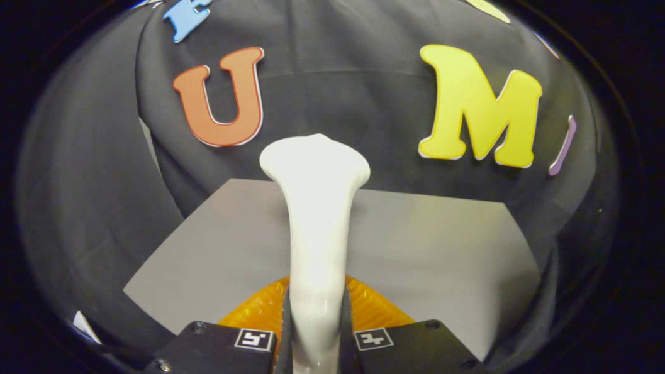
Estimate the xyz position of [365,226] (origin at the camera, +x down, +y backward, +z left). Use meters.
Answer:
(0.048, -0.212, -0.035)

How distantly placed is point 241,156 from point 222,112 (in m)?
0.130

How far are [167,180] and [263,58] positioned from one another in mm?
500

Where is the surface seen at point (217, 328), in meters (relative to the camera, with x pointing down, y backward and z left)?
(0.068, -0.053, 0.047)

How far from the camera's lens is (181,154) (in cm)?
42.5

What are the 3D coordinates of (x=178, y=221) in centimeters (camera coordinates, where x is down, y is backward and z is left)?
(12.9, -53.5, 52.6)

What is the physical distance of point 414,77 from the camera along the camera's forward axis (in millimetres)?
321

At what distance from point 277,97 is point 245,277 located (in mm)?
376

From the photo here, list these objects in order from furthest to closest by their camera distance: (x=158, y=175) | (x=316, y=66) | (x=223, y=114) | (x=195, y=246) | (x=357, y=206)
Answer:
(x=158, y=175) → (x=223, y=114) → (x=316, y=66) → (x=357, y=206) → (x=195, y=246)

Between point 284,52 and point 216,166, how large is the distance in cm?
35.3

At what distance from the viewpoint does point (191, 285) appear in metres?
0.125

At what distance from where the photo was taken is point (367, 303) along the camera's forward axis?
0.314 feet

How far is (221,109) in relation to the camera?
372mm

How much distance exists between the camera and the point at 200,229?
0.196 metres

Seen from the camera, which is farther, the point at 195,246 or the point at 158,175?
the point at 158,175

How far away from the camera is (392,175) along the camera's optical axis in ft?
1.459

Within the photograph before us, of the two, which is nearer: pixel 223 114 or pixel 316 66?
pixel 316 66

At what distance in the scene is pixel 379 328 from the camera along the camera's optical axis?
0.069m

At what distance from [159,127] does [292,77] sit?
0.397 meters

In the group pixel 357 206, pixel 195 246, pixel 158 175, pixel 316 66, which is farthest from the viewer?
pixel 158 175

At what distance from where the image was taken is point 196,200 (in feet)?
1.710

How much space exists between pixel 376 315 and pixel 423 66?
0.449 m

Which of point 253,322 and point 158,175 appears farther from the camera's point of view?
point 158,175
